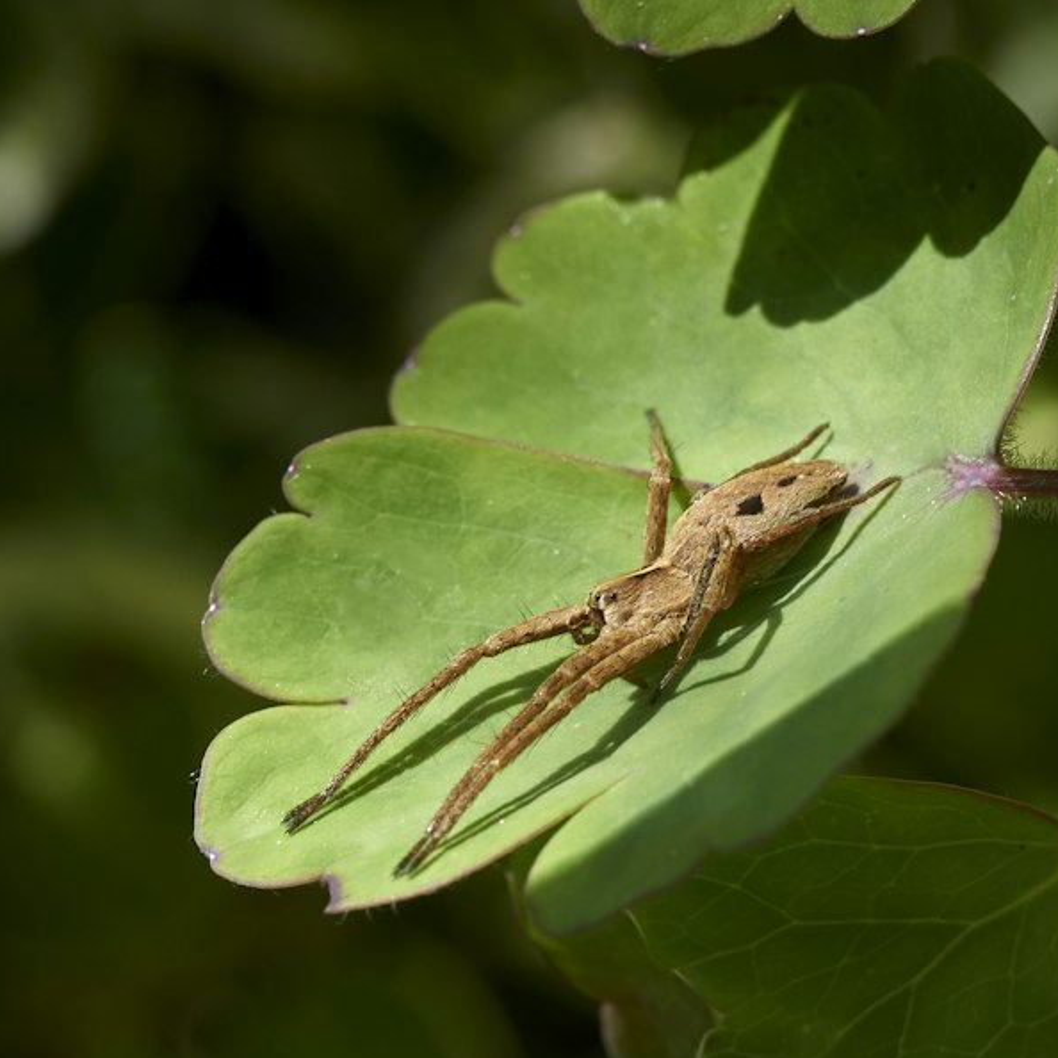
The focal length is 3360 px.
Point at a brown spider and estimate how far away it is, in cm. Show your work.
Position in the image: (629, 611)
Endpoints: (289, 834), (845, 463)
Apparent span = √((845 - 289)² + (834 - 463)²) = 668 px
True span ≈ 2.6 cm
Distance = focal length · true span / apparent span = 3360 · 2.6 / 668 = 13.1 cm
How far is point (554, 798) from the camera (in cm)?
12.2
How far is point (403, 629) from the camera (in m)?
0.133
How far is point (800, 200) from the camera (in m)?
0.137
